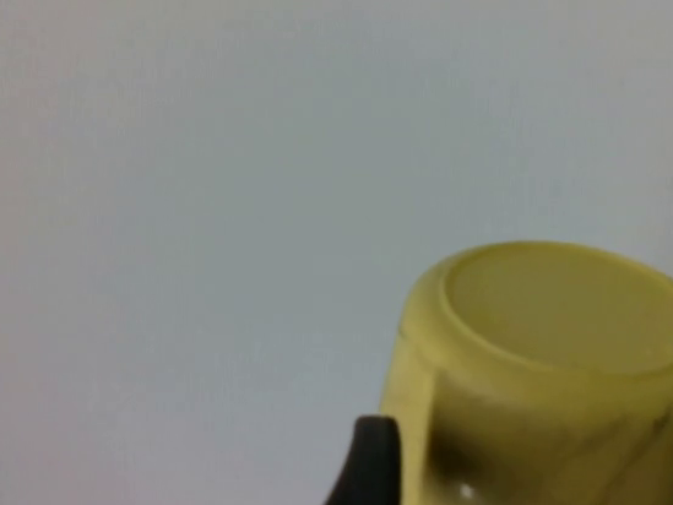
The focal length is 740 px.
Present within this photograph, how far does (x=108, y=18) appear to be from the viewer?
37.5cm

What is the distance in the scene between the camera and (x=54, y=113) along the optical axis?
394 mm

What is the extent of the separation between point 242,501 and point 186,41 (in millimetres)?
259

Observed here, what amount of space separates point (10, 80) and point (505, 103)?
0.842ft

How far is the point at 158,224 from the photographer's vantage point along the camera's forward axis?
39.8cm

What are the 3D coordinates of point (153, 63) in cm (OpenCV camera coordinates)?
(-9.2, -9.6, 37.5)

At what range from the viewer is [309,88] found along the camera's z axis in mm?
360

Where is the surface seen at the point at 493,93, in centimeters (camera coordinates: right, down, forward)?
(7.2, -7.3, 34.3)

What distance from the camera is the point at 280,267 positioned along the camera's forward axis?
38.9cm

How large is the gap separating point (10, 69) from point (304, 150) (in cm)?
16.5

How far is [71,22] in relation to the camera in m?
0.380

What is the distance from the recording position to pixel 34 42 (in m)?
0.387

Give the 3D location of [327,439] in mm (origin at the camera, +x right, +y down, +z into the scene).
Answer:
(-5, 103, 407)

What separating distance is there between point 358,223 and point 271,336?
8.1 centimetres

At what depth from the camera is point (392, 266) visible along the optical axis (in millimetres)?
374

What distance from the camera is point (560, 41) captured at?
333 millimetres

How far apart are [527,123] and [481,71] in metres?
0.032

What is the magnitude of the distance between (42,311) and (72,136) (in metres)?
0.105
